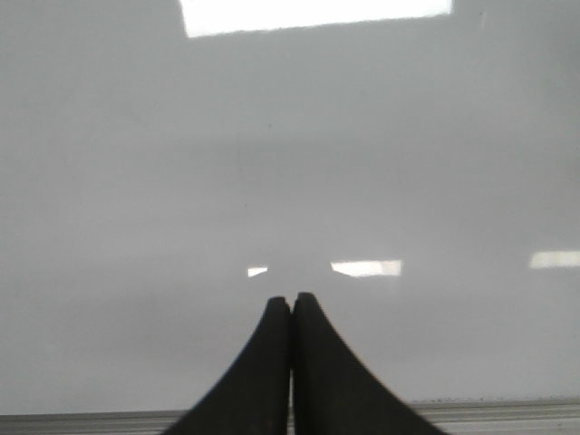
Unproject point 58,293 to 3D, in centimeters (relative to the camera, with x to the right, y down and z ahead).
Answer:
(-12.1, 4.4, 23.1)

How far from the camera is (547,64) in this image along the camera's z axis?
0.220m

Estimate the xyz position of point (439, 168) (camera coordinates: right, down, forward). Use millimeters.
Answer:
(73, -20, 220)

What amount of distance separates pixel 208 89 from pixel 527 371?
0.224 metres

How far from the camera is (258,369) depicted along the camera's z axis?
0.079m

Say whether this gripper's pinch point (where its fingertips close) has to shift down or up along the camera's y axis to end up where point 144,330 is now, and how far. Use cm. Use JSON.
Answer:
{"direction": "down", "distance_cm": 3.3}

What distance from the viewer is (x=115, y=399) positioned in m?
0.241

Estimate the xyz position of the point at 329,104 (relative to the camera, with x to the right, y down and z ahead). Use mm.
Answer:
(18, -51, 221)

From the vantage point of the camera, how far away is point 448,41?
0.724 feet

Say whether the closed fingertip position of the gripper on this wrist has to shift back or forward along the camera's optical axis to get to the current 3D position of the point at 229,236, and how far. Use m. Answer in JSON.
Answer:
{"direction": "forward", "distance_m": 0.110}

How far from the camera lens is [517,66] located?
0.721 ft

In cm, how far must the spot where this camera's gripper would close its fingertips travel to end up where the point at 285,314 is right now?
1.7

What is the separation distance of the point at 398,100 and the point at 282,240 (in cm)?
9.1

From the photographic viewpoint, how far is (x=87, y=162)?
22.2 cm

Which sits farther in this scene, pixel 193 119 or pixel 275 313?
pixel 193 119

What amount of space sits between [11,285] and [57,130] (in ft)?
0.274

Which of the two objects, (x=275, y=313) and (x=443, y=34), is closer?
(x=275, y=313)

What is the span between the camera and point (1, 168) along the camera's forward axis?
22.3cm

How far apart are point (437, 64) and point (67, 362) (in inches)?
9.65

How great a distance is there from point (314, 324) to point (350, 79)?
0.511 ft

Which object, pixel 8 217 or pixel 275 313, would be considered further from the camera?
pixel 8 217

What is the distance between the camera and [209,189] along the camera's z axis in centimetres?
22.3

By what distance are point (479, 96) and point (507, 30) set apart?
0.036m

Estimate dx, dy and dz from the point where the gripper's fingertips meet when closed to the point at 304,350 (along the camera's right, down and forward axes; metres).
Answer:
(0.002, -0.004, -0.031)

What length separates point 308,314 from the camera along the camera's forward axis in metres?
0.101
